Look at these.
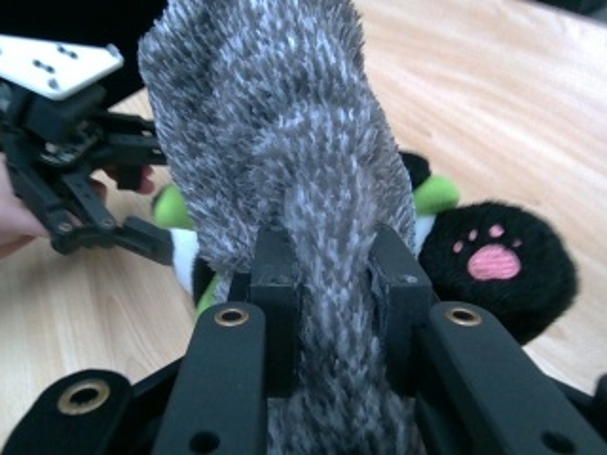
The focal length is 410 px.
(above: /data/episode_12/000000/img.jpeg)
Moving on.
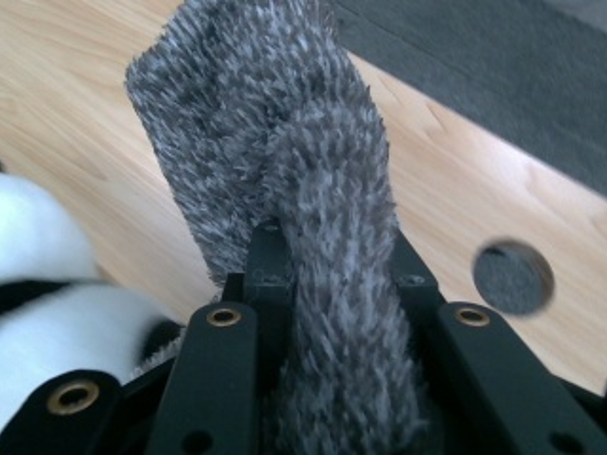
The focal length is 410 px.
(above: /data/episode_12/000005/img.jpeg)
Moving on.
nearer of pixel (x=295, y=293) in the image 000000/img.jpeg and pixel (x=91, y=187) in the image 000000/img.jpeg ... pixel (x=295, y=293) in the image 000000/img.jpeg
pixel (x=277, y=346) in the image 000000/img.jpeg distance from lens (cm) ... 8
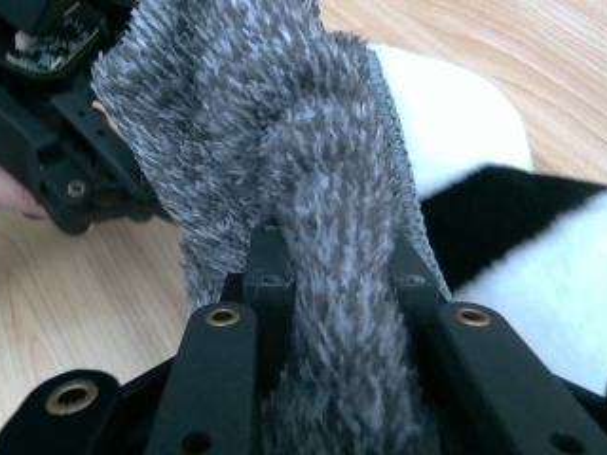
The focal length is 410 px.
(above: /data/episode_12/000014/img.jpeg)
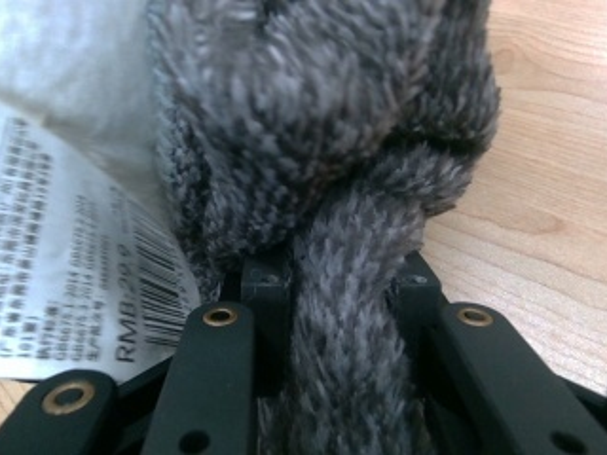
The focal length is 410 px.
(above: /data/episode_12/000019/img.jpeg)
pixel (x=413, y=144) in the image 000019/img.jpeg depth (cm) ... 8
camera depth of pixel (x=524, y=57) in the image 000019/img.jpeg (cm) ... 17
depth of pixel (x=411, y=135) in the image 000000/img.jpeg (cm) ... 34
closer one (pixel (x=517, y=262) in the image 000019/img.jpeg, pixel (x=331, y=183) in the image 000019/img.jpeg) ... pixel (x=331, y=183) in the image 000019/img.jpeg
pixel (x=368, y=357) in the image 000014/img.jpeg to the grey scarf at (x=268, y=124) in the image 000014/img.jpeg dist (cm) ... 6
